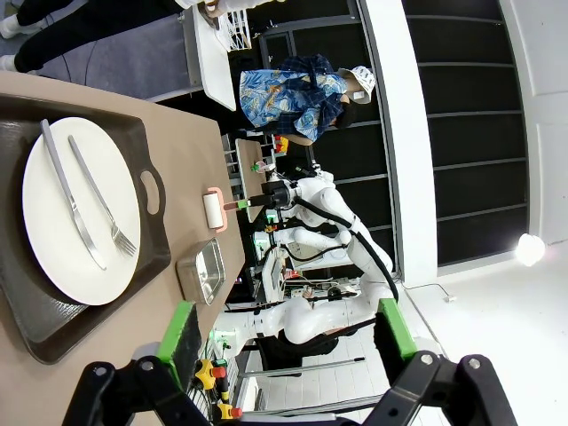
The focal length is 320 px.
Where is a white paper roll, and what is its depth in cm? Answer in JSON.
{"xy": [211, 201], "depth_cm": 93.0}
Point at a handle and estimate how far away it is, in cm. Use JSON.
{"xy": [72, 139], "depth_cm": 35.9}
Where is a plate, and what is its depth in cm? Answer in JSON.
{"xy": [66, 261], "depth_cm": 32.5}
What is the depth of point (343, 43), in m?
4.34
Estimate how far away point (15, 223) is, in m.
0.27
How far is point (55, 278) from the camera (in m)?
0.29
